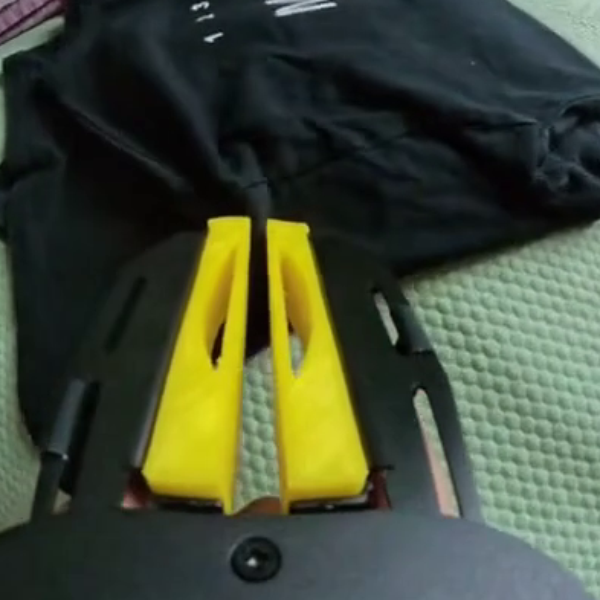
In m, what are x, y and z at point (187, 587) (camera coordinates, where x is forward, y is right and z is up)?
(0.047, -0.013, -0.037)

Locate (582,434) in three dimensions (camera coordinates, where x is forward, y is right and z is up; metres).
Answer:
(0.175, 0.133, -0.067)

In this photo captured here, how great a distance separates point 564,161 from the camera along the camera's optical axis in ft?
0.680

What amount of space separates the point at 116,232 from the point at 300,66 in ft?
0.495

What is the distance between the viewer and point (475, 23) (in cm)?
25.6

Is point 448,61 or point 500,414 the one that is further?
point 448,61

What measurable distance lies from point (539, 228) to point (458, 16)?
0.587 ft

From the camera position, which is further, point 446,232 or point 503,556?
point 446,232

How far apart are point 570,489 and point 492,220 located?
138 mm

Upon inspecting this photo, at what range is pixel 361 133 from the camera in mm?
219

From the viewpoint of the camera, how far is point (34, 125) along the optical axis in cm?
25.9

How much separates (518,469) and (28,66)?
0.440 meters

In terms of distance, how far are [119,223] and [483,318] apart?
202mm

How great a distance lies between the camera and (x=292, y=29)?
0.252 metres

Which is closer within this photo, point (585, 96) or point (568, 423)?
point (568, 423)

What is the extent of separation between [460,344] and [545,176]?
0.102 meters

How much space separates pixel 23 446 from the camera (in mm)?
209

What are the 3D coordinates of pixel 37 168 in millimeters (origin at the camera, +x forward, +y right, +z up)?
(247, -180, 85)

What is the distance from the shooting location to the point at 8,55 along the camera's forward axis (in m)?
0.303

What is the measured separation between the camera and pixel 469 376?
7.46 inches

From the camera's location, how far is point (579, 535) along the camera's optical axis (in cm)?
16.0

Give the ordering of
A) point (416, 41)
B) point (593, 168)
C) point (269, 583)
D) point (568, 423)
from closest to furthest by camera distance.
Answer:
point (269, 583) → point (568, 423) → point (593, 168) → point (416, 41)

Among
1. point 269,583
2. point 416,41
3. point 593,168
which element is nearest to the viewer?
point 269,583
